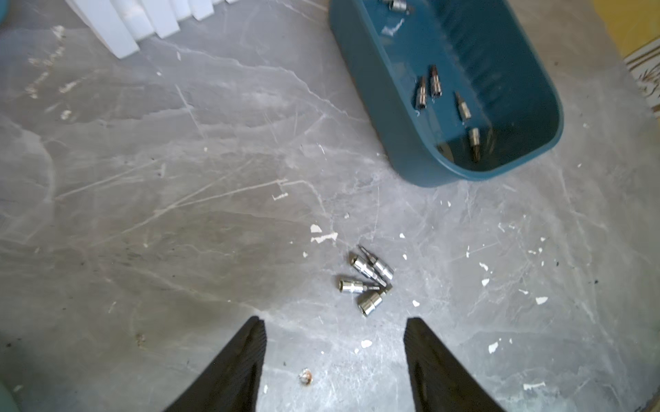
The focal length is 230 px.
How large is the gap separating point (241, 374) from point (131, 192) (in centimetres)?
15.8

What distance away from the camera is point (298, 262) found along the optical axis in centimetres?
18.6

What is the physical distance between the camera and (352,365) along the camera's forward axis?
7.06 inches

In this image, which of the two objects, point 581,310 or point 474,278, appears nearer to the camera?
point 474,278

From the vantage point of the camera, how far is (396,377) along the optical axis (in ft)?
0.608

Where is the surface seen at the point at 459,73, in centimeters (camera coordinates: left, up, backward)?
(-15.1, 14.1, -27.2)

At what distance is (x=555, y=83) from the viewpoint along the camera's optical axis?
32.8 centimetres

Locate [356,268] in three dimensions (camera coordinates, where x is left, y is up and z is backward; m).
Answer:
(-0.020, -0.053, -0.190)

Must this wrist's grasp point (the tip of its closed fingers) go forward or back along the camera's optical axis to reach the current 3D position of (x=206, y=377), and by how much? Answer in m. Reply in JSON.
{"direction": "back", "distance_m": 0.031}

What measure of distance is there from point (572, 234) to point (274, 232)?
1.119ft

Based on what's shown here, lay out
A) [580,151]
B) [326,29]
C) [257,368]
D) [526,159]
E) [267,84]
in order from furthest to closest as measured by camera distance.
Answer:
[580,151] → [326,29] → [267,84] → [526,159] → [257,368]

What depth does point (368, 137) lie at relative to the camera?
9.02 inches

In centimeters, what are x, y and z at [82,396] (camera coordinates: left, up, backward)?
(15.0, -11.1, -13.8)

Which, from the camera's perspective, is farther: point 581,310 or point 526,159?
point 581,310

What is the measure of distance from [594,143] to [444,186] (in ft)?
0.878

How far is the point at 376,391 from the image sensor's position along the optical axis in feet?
0.589

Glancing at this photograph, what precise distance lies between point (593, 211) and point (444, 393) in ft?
1.224

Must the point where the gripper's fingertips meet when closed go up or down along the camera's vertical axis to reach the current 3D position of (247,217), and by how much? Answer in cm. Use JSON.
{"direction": "up", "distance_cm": 3.7}

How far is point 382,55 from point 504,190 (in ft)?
0.662

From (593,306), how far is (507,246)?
123mm

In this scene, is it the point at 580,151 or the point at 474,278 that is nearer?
the point at 474,278

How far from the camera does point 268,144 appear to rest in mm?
202

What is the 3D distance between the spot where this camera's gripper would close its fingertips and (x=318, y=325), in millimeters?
94

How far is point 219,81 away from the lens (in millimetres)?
203

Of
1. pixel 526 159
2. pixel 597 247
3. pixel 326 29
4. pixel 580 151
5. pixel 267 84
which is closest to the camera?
pixel 526 159

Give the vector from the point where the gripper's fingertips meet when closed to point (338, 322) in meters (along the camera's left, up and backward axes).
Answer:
(-0.005, -0.041, -0.088)

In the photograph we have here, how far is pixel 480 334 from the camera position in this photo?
0.212 metres
